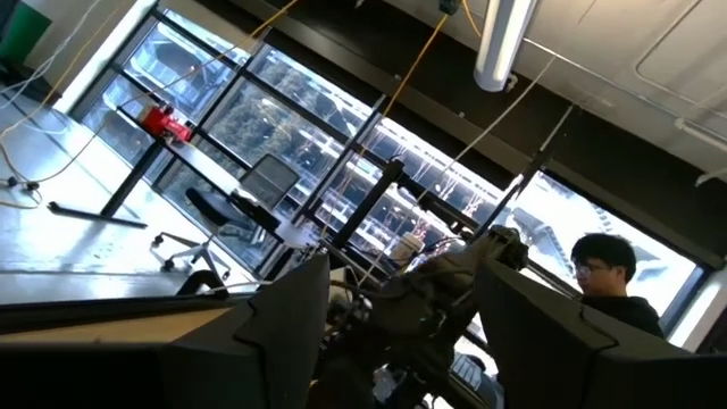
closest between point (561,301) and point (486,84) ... Point (561,301).
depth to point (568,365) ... 6 centimeters.
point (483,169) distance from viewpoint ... 345 centimeters.
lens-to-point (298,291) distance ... 8 centimeters.
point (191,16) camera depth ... 423 centimeters.
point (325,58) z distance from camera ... 387 centimeters.
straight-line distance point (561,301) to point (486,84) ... 276 centimeters.
